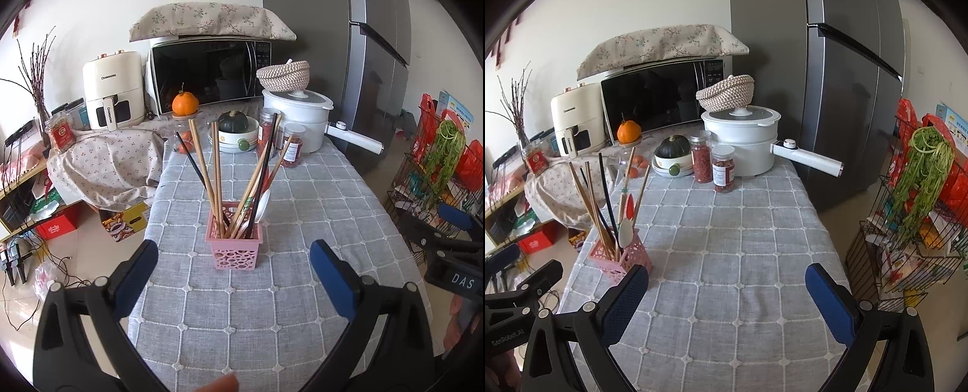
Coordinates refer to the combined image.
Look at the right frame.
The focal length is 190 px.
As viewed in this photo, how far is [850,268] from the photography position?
55.5 cm

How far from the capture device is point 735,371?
0.601 feet

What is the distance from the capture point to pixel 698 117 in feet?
2.302

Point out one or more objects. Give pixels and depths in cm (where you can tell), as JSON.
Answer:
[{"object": "white pot", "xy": [742, 145], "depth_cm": 49.5}, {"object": "holder", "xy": [619, 256]}, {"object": "microwave", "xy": [661, 96], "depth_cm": 58.9}, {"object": "green squash", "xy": [672, 156], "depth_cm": 56.2}]

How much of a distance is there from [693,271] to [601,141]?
657 mm

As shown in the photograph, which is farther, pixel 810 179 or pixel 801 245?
pixel 810 179

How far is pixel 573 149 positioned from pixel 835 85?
0.923 meters

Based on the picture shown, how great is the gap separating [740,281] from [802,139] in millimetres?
530

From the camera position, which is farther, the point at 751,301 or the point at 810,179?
the point at 810,179

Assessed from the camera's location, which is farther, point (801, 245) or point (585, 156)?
point (585, 156)

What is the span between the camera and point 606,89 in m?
0.478

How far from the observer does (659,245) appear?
0.385 m

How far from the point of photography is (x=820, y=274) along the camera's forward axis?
0.086 meters

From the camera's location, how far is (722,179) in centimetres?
49.4

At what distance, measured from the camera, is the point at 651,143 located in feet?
2.091

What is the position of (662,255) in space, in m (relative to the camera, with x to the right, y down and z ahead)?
(-0.131, 0.120, 0.366)

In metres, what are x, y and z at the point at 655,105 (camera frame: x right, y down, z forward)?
(-0.252, -0.330, 0.601)

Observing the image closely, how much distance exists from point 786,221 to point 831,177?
463 millimetres
